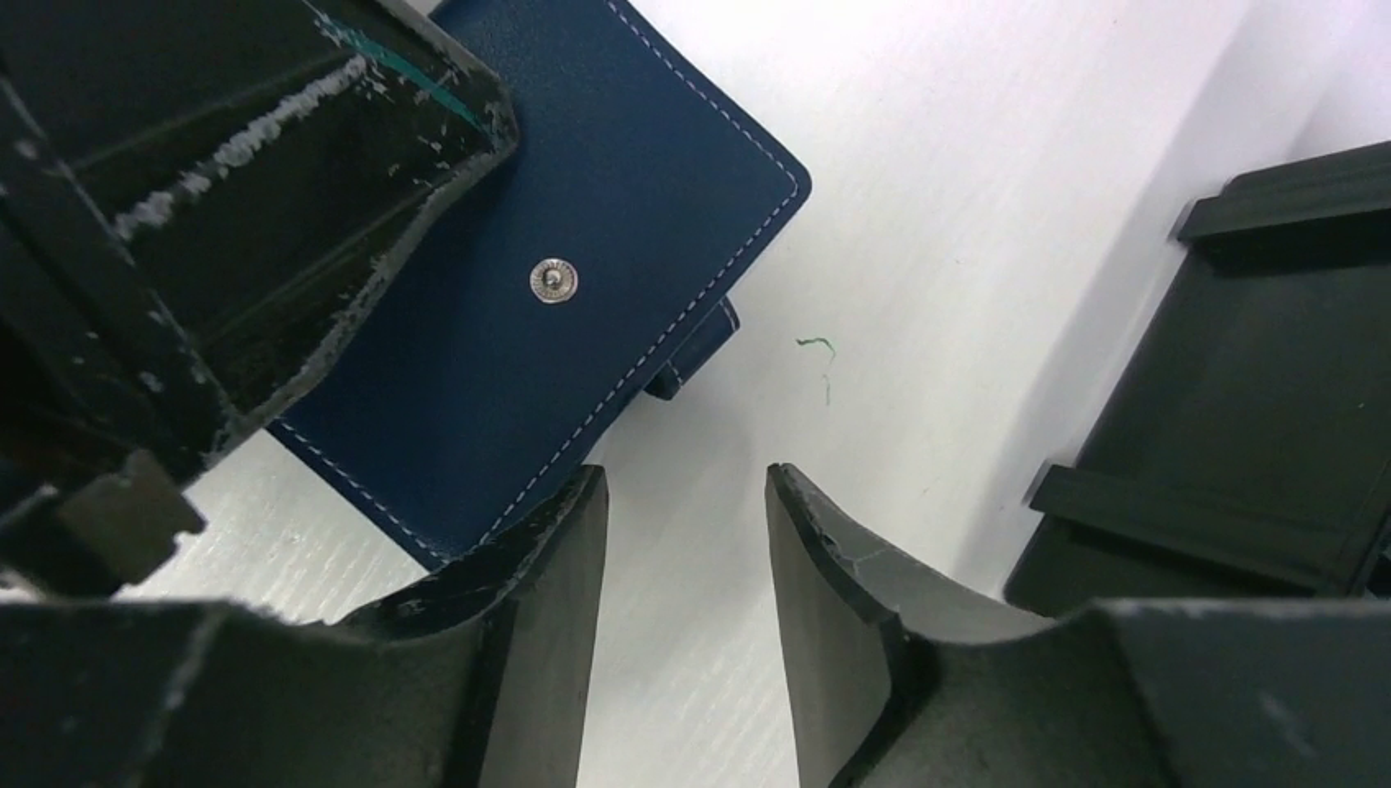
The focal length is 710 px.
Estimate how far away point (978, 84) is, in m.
0.18
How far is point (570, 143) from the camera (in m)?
0.13
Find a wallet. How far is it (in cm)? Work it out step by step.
Pixel: (645, 192)
Opposite edges: (320, 475), (682, 59)
Size in the image = √((682 - 320)² + (475 - 59)²) = 551 px
Physical size ≈ 10.1 cm
Depth = focal length × physical size / size in the image = 710 × 10.1 / 551 = 13.0 cm
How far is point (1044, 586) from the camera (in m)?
0.18
